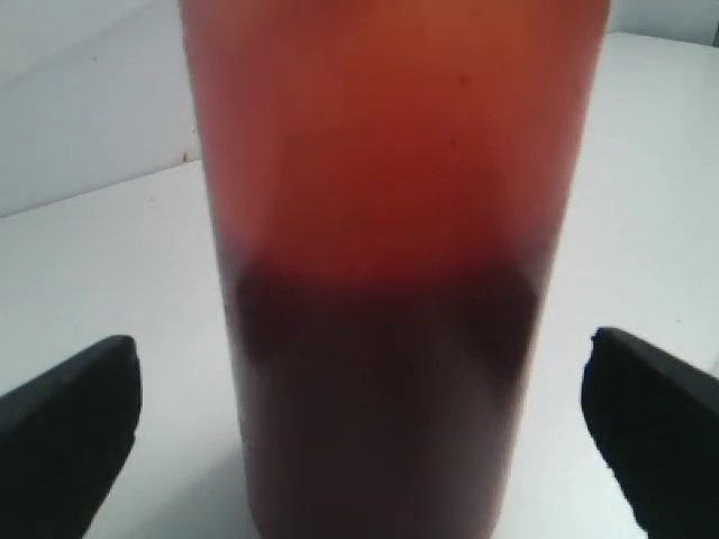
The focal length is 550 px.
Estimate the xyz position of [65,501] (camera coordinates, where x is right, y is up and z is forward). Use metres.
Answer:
(-0.042, -0.037, 0.081)

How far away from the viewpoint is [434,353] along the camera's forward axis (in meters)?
0.098

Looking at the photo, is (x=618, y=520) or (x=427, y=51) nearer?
(x=427, y=51)

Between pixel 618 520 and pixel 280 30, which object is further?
pixel 618 520

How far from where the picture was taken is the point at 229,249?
0.334ft

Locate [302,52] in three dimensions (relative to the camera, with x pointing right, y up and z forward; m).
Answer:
(-0.007, 0.025, 0.072)

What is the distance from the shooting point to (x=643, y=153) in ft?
1.233

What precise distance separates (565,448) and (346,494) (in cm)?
8.7

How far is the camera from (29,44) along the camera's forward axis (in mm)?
248

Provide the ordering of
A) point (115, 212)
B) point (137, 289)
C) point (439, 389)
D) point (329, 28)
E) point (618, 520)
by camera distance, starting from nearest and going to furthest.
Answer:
point (329, 28), point (439, 389), point (618, 520), point (137, 289), point (115, 212)

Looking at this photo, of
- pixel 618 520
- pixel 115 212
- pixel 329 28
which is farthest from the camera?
pixel 115 212

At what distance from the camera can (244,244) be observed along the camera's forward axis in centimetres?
9.6

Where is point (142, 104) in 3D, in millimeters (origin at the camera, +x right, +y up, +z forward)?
(-116, 75, 300)

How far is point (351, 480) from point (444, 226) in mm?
59

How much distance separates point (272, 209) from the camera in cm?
8.7

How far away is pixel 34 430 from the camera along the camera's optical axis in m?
0.075

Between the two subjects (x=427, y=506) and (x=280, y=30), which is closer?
(x=280, y=30)

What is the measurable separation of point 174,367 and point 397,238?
0.139 metres

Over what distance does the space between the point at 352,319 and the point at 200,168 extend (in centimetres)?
27.3

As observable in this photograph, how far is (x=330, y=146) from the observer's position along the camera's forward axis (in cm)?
7.8

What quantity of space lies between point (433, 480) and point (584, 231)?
0.206 meters

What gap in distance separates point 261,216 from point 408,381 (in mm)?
40

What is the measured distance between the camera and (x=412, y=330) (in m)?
0.094
